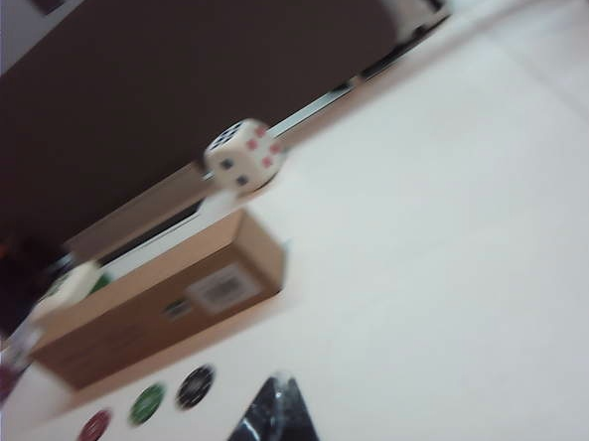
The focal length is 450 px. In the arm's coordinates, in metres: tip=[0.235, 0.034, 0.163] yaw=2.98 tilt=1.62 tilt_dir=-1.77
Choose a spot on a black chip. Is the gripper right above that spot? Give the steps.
Black chip: pixel (196, 385)
Going straight down, the gripper lands: below the picture
Offset right in the picture ≈ -0.213 m
Offset up in the picture ≈ 0.192 m
Picture right, in the arm's axes = (cos(yaw), sin(yaw)) = (cos(2.98), sin(2.98)) = (-0.987, 0.161)
Picture up, in the arm's axes = (-sin(yaw), cos(yaw)) = (-0.161, -0.987)
Move = offset right × picture right + offset up × picture up = -0.213 × (-0.987, 0.161) + 0.192 × (-0.161, -0.987) = (0.179, -0.224) m
Goal = tip + move = (0.235, 0.034) + (0.179, -0.224) = (0.414, -0.190) m
Distance to move = √(0.179² + (-0.224)²) = 0.287 m
Lined up (within 0.02 m)? 0.287 ≥ 0.02, so no
